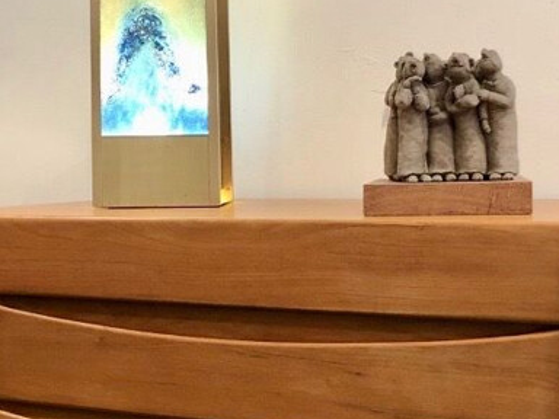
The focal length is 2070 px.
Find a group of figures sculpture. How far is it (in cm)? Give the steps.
Position in the image: (452, 120)
Opposite edges: (386, 128), (514, 111)
Size in the image = √((514 − 386)² + (128 − 111)²) = 129 px
True size ≈ 17.6 cm
Depth = focal length × true size / size in the image = 2070 × 17.6 / 129 = 282.4 cm
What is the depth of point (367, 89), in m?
3.444
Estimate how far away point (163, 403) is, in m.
2.933
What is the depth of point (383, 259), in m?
2.695
